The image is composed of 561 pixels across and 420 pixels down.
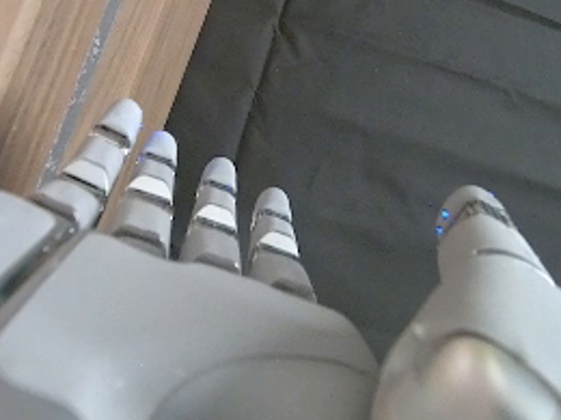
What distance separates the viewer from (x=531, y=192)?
559 millimetres

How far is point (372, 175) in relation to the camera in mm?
545

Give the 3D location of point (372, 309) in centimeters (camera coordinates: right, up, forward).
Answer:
(10.1, -9.9, 55.6)

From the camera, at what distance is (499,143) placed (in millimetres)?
552

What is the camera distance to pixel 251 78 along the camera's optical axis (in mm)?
529

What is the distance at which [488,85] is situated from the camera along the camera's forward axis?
54.7cm

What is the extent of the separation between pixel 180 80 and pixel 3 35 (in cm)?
35.2

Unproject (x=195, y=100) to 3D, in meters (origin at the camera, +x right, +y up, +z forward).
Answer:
(-0.097, 0.116, 0.526)

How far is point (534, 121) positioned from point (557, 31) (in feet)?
0.329

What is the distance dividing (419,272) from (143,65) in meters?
0.367

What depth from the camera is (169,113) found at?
527mm

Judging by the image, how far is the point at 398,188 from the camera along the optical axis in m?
0.548

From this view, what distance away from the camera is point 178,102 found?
0.525 meters

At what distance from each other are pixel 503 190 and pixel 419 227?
0.338 ft

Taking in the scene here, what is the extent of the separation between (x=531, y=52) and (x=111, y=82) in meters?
0.474

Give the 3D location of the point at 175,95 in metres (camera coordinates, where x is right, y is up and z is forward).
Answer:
(-0.119, 0.121, 0.525)

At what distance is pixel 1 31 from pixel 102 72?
11.7 centimetres

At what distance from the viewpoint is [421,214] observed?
552 mm
